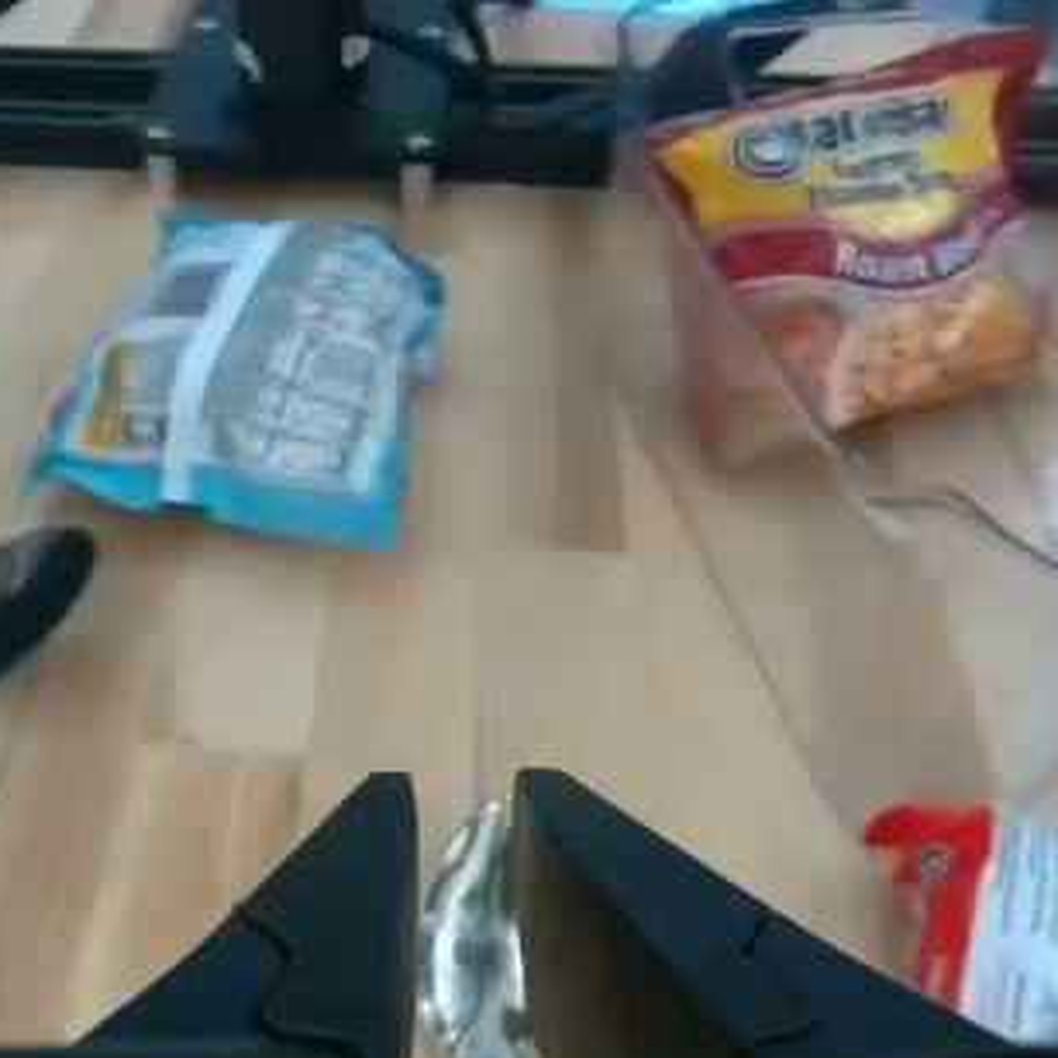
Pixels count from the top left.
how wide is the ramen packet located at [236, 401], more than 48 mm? yes
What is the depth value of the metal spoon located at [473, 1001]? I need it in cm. I'd say 23.3 cm.
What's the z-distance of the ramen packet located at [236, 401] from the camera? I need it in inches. Maybe 12.8 in.
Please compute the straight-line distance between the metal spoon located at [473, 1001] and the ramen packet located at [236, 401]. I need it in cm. Around 18.2 cm.
